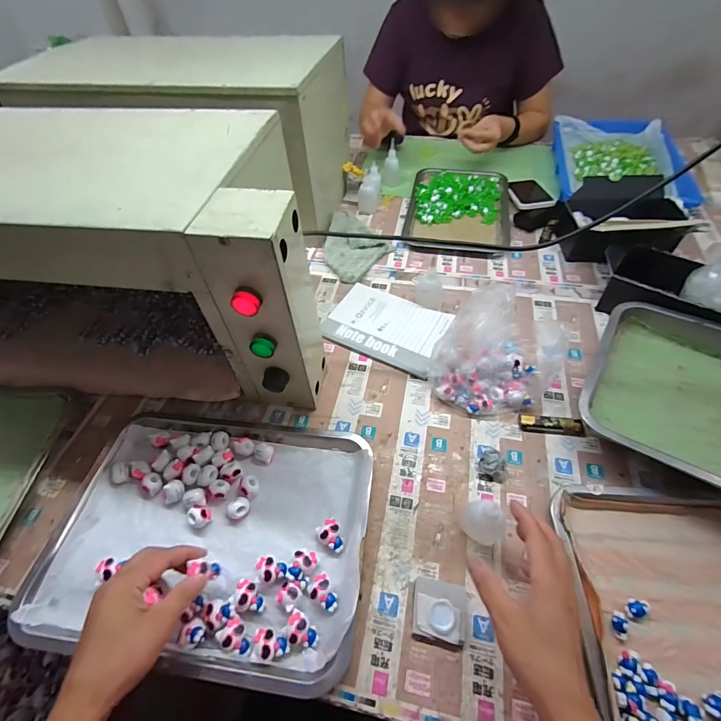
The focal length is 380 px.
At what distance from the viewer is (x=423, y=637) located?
0.37 m

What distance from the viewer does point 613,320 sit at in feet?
1.78

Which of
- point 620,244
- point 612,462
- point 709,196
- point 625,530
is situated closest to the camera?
point 625,530

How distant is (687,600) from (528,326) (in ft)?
1.26

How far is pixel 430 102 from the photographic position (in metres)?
0.95

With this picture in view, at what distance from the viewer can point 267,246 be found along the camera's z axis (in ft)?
1.06

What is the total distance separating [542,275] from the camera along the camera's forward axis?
2.258 feet

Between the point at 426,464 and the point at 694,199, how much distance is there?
2.354ft

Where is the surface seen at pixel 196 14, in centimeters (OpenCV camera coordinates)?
(-80.6, -170.6, 184.9)

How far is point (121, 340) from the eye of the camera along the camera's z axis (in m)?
0.60

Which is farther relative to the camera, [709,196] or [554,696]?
[709,196]

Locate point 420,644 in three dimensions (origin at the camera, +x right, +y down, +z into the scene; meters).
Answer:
(0.059, 0.278, 0.368)

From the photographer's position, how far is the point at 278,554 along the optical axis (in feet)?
1.35

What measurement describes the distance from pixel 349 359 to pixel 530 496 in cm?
30.8

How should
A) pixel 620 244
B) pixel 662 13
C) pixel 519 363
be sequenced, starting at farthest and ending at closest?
pixel 662 13, pixel 620 244, pixel 519 363

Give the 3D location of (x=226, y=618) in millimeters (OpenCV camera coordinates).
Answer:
(-131, 252, 367)

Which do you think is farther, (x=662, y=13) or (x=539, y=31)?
(x=662, y=13)

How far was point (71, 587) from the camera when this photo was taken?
405 millimetres

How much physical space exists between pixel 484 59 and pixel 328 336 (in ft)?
2.58

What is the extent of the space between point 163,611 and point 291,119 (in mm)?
642

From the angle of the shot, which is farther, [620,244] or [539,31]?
[539,31]

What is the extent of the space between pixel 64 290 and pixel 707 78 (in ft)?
7.10

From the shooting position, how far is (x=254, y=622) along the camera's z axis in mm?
375
